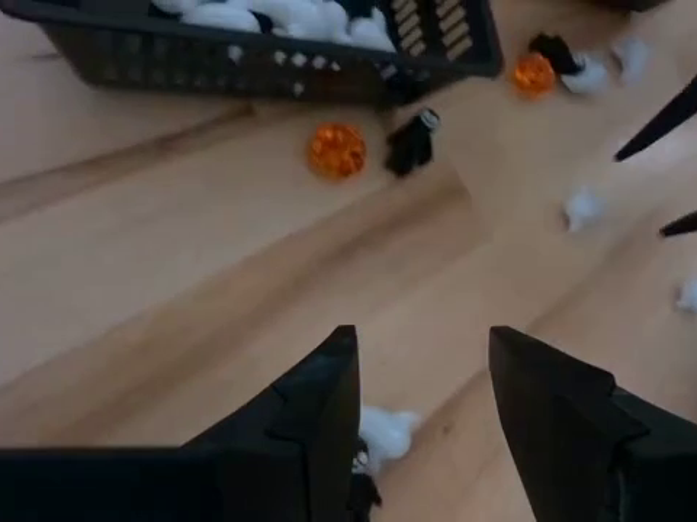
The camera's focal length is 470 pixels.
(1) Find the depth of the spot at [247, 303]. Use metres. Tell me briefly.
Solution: The spot at [247, 303] has a depth from the camera of 0.174 m.
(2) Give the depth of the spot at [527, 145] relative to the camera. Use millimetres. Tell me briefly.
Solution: The camera is separated from the spot at [527, 145] by 249 mm.
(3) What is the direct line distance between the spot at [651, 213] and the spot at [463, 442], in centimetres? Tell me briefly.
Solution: The spot at [651, 213] and the spot at [463, 442] are 19.8 cm apart.
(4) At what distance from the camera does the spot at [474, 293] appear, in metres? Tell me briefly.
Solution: The range from the camera to the spot at [474, 293] is 0.214 m.
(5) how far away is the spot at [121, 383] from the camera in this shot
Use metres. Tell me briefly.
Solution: Relative to the camera, the spot at [121, 383] sits at a depth of 0.154 m.
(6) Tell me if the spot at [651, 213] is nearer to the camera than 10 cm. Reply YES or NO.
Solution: NO
